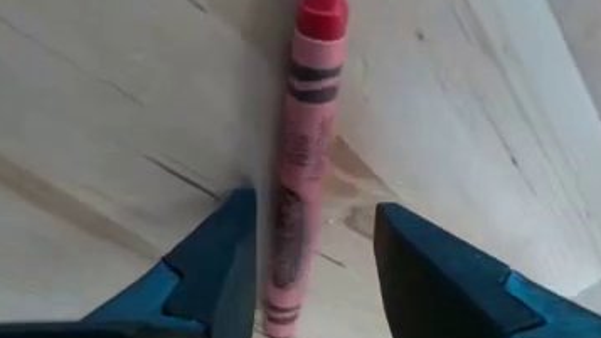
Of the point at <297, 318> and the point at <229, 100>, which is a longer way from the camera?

The point at <297, 318>

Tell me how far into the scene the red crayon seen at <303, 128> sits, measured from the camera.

Approx. 93mm

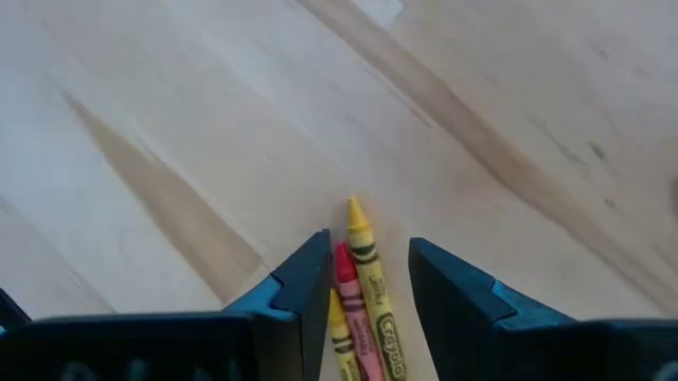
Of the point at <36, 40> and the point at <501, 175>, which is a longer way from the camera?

The point at <36, 40>

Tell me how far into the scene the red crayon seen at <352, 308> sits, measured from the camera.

Approx. 125mm

